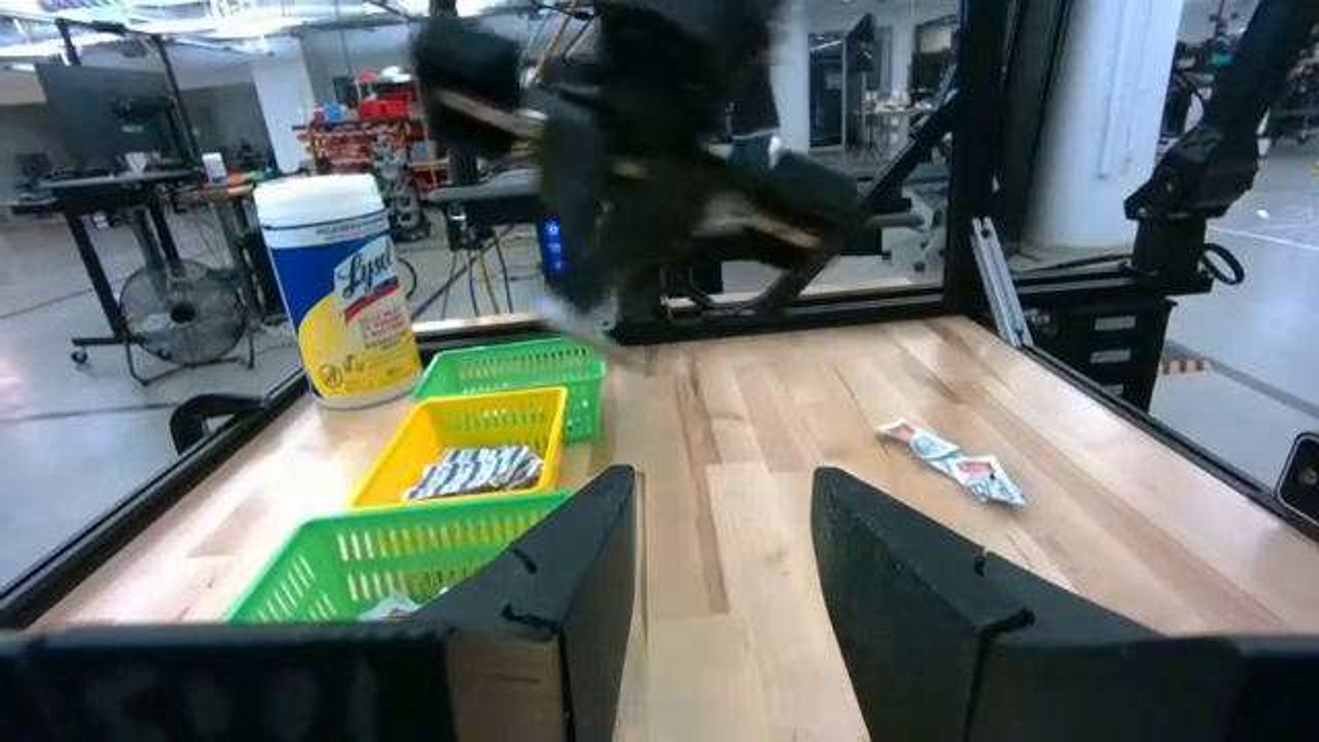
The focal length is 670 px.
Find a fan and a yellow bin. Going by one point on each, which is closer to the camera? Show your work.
Fan: pixel (180, 301), depth ≈ 330.4 cm
Yellow bin: pixel (475, 421), depth ≈ 56.1 cm
Depths: 56.1 < 330.4
Closer to the camera: yellow bin
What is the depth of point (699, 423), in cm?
60.9
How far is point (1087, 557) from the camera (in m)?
0.398
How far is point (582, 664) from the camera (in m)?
0.069
